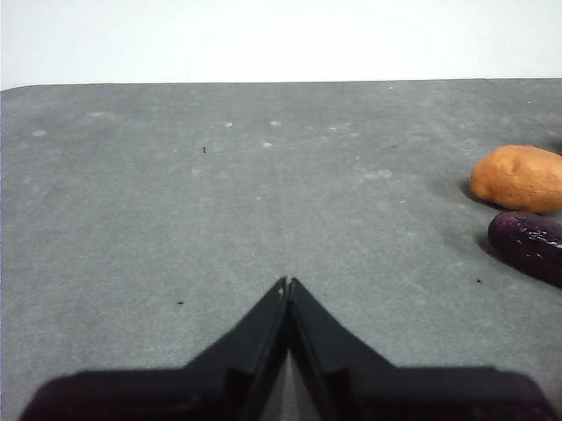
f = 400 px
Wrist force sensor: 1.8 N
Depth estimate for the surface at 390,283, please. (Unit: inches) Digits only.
11.5
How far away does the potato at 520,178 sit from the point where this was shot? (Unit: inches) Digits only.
13.9
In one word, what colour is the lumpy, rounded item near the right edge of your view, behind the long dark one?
Orange
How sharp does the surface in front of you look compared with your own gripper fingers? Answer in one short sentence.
The surface looks fairly sharp, while the gripper fingers are blurry.
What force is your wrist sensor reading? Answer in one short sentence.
My wrist force sensor is reading 1.8 N.
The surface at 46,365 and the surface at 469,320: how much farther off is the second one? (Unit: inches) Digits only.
1.5
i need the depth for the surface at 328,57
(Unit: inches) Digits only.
27.2
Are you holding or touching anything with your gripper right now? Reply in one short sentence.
No, my gripper isn't holding or touching anything that I can see.
